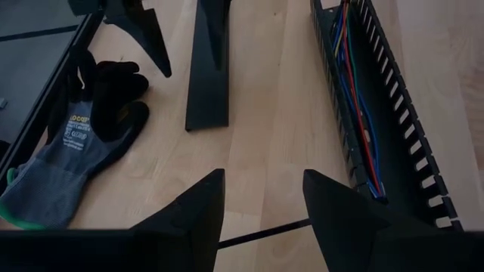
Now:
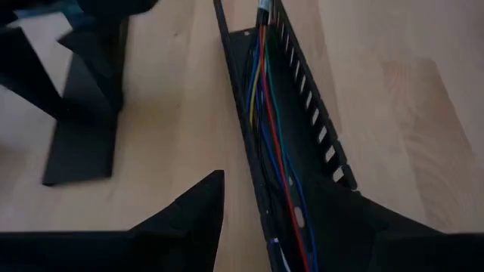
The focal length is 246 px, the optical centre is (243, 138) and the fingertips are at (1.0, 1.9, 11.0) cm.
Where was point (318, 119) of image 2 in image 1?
[391, 77]
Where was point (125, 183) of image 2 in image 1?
[240, 131]
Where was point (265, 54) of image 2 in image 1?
[347, 25]
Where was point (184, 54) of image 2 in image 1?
[281, 29]
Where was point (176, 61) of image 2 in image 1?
[275, 35]
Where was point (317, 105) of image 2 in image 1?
[391, 66]
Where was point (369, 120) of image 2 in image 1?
[431, 73]
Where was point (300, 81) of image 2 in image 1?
[378, 51]
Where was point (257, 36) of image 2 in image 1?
[341, 11]
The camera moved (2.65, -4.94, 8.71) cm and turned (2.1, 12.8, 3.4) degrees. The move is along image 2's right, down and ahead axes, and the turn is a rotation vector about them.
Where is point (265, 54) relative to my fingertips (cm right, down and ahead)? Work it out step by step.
Same point in image 1: (347, 25)
Lens distortion: small
Corrected for the turn = (347, 25) rotated by (-2.1, -12.8, -3.4) degrees = (280, 38)
Shift in y = 38 - 54 = -16 px
Pixels from centre = 38 - 138 = -100 px
Depth = (focal length * move down - pixels from centre * move ahead) / shift = (246 * (-4.94) - (-100) * 8.71) / (-16) = (-1215.24 - (-871)) / (-16) = -344.24 / (-16) = 21.5 cm
Right of the camera = (x - centre x) * depth / focal length = (265 - 243) * 21.5 / 246 = 1.9 cm
Down from the camera = (y - centre y) * depth / focal length = (54 - 138) * 21.5 / 246 = -7.3 cm
Offset = (right, down, depth) - fingertips = (1.9, -7.3, 21.5) - (1.0, 1.9, 11.0) = (0.9, -9.2, 10.5) cm
If I closed now, would that point be between the fingertips? no
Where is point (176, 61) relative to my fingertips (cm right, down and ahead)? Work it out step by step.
Same point in image 1: (275, 35)
Lens distortion: small
Corrected for the turn = (275, 35) rotated by (-2.1, -12.8, -3.4) degrees = (214, 46)
Shift in x = 214 - 176 = 38 px
Pixels from centre = 214 - 243 = -29 px
Depth = (focal length * move right - pixels from centre * move ahead) / shift = (246 * 2.65 - (-29) * 8.71) / 38 = (651.9 - (-252.59)) / 38 = 904.49 / 38 = 23.8 cm
Right of the camera = (x - centre x) * depth / focal length = (176 - 243) * 23.8 / 246 = -6.5 cm
Down from the camera = (y - centre y) * depth / focal length = (61 - 138) * 23.8 / 246 = -7.4 cm
Offset = (right, down, depth) - fingertips = (-6.5, -7.4, 23.8) - (1.0, 1.9, 11.0) = (-7.5, -9.3, 12.8) cm
If I closed now, would that point be between the fingertips? no
